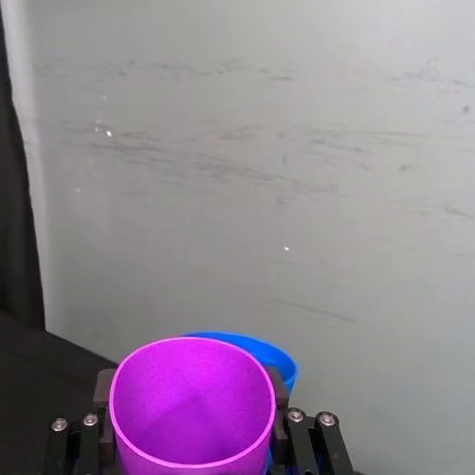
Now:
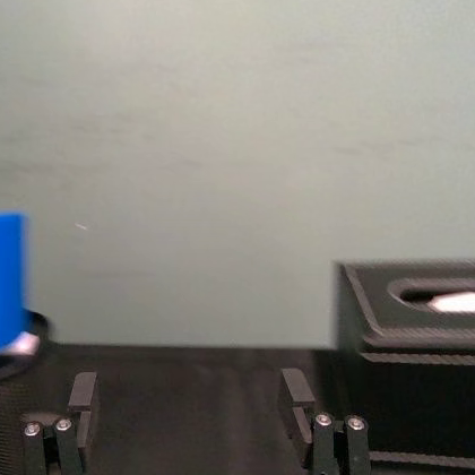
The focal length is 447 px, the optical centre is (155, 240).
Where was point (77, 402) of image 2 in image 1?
on the gripper
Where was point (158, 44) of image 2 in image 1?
[463, 47]
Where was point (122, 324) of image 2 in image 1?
[307, 361]
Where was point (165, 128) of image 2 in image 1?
[435, 160]
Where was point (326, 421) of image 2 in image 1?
on the gripper
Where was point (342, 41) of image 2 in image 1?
out of view
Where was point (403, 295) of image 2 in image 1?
out of view
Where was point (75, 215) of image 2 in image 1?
[284, 234]
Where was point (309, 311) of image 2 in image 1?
out of view
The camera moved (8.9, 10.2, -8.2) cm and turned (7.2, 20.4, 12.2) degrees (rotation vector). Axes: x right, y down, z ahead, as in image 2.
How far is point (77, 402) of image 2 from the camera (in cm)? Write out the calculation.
Match in image 1: it moves with the camera, so can't triangulate
Depth by eye ≈ 14.8 cm
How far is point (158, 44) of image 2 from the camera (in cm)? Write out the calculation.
Match in image 1: (463, 47)
Lens distortion: small
Without the rotation = (463, 47) rotated by (-7.2, -20.4, -12.2) degrees = (229, 98)
Disparity in x = 229 - 158 = 71 px
Pixels from centre = 229 - 155 = 74 px
Depth = (focal length · move right - pixels from centre · move ahead) / disparity = (447 · 8.9 - 74 · (-8.2)) / 71 = (3978.3 - (-606.8)) / 71 = 4585.1 / 71 = 64.6 cm
